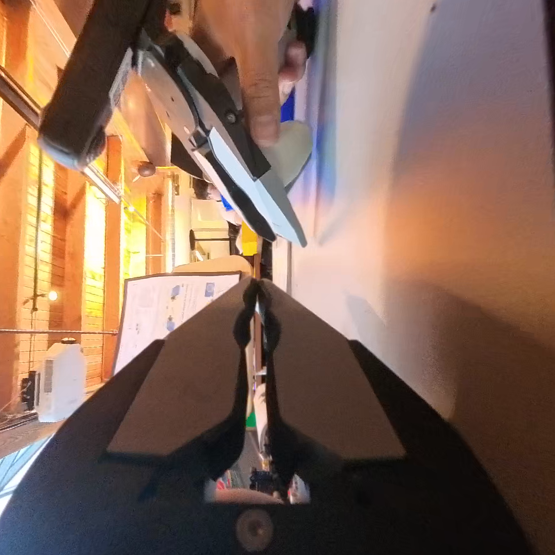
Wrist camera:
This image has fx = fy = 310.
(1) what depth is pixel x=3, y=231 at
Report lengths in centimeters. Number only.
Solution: 322.6
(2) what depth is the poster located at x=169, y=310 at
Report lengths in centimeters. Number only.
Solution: 70.2
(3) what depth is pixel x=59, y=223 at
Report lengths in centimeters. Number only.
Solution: 439.5
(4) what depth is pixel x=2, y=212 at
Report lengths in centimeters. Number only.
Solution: 326.6
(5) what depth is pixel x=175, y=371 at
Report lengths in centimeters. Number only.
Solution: 8.1
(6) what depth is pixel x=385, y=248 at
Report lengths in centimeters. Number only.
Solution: 11.4
